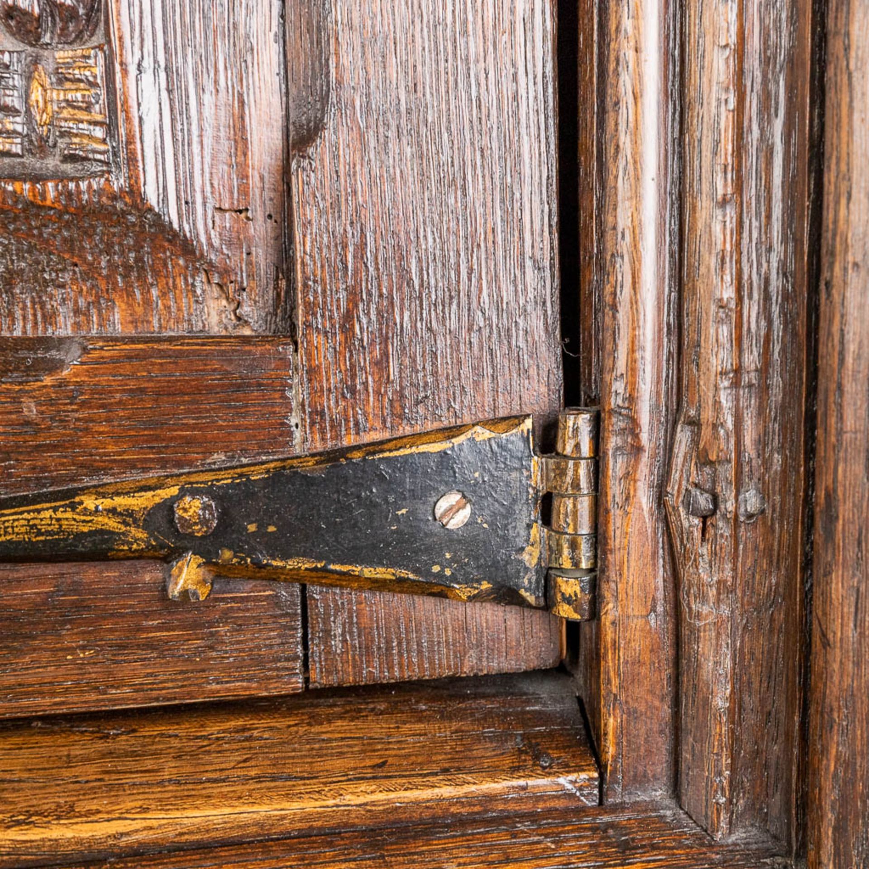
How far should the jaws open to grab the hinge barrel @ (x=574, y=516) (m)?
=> 0.011 meters
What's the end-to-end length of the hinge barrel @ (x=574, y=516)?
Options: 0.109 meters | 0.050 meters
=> 0.050 meters
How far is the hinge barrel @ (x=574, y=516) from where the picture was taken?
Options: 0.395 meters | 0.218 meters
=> 0.218 meters
